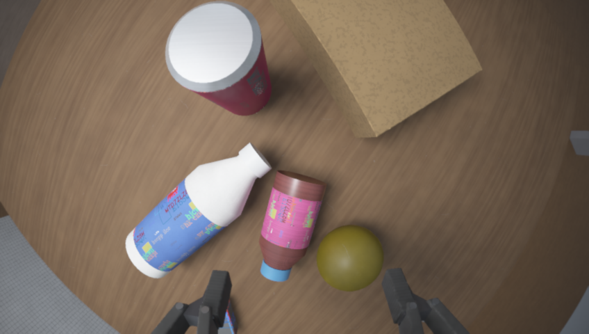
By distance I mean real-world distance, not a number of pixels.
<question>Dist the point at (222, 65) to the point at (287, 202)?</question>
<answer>13 cm</answer>
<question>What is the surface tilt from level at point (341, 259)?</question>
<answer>37 degrees</answer>
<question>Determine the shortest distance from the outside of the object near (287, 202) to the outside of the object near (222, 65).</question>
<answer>6 cm</answer>
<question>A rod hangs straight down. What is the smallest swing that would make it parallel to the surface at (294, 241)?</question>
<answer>74 degrees</answer>
